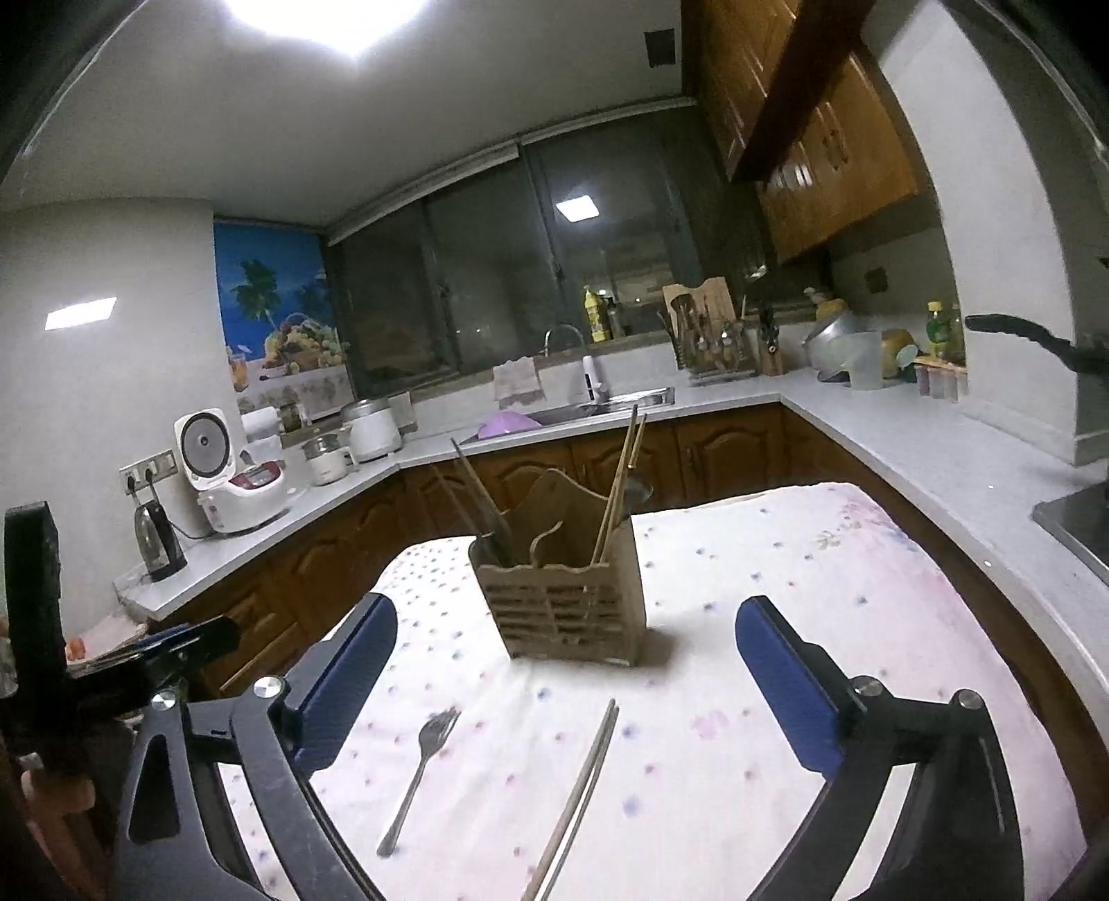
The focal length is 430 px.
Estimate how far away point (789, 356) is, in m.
1.602
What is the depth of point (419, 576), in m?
0.686
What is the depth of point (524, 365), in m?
1.943
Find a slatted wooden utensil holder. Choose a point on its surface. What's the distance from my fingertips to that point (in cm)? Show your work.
Where the fingertips would meet: at (566, 593), depth: about 12.9 cm
Slatted wooden utensil holder: at (563, 608), depth: about 38.6 cm
Forward = object depth - fingertip depth = 38.6 - 12.9 = 25.7 cm
Right of the fingertips: about 0.0 cm
Down from the fingertips: about 8.7 cm
Straight-line distance = sqrt(forward^2 + right^2 + down^2) = sqrt(25.7^2 + 0.0^2 + 8.7^2) = 27.1 cm
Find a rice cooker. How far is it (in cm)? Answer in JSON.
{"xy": [371, 427], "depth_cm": 181.0}
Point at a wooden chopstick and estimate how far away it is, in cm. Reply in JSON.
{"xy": [590, 768], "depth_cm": 27.4}
